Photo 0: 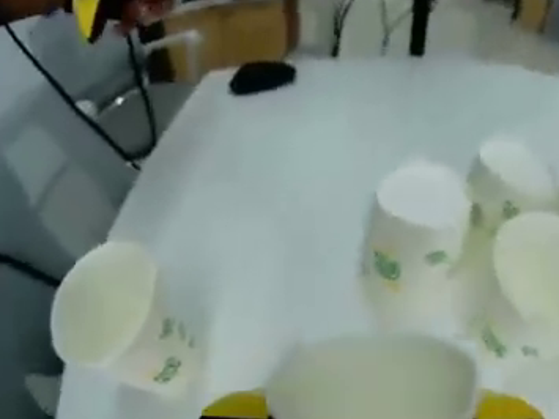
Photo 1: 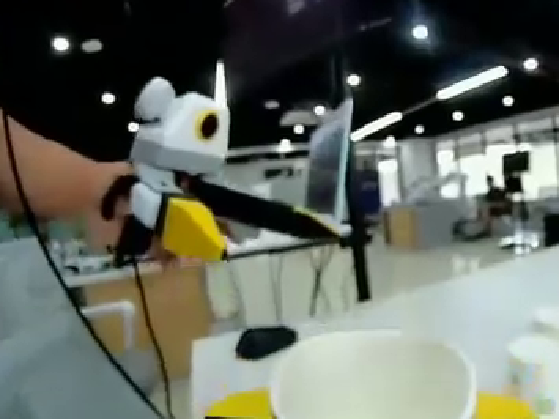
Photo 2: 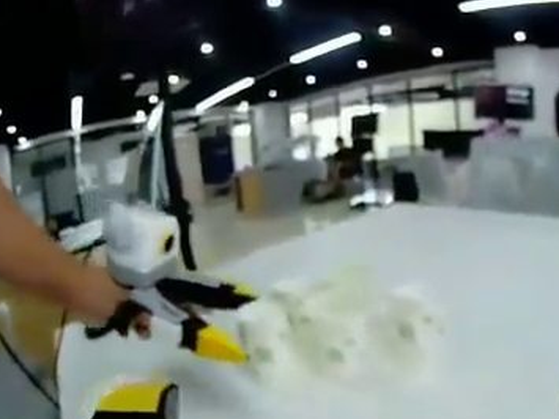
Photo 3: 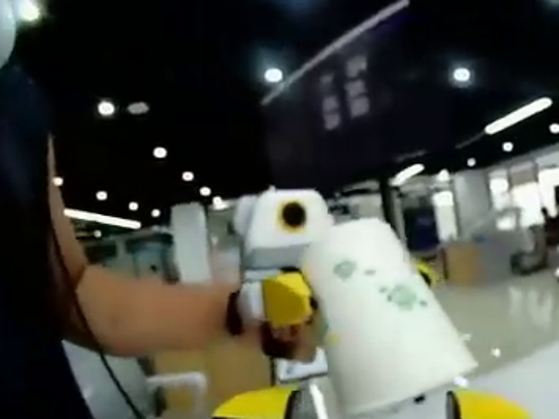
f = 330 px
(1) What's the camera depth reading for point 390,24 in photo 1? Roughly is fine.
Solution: The range from the camera to point 390,24 in photo 1 is 533 mm.
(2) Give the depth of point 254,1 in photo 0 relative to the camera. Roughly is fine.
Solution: Looking through the camera, point 254,1 in photo 0 is about 1591 mm away.
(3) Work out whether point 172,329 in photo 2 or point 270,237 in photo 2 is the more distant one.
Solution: Between point 172,329 in photo 2 and point 270,237 in photo 2, the object deeper in the scene is point 270,237 in photo 2.
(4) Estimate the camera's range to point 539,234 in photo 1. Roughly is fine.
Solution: Seen from the camera, point 539,234 in photo 1 lies at a depth of 4091 mm.
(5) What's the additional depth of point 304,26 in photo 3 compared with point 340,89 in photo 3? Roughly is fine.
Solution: Relative to point 340,89 in photo 3, point 304,26 in photo 3 is further back by 1573 mm.
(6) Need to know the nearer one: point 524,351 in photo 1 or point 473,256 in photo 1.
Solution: Depth-wise, of point 524,351 in photo 1 and point 473,256 in photo 1, the nearer is point 524,351 in photo 1.
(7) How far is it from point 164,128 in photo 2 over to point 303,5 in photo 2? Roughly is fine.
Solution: Between point 164,128 in photo 2 and point 303,5 in photo 2, the distance is 3378 mm.
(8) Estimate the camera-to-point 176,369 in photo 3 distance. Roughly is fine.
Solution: The distance between the lens and point 176,369 in photo 3 is 1794 mm.
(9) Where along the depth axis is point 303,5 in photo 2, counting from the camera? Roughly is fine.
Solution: In camera coordinates, point 303,5 in photo 2 has a depth of 3377 mm.
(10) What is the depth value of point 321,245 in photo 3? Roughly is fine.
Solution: Seen from the camera, point 321,245 in photo 3 lies at a depth of 156 mm.
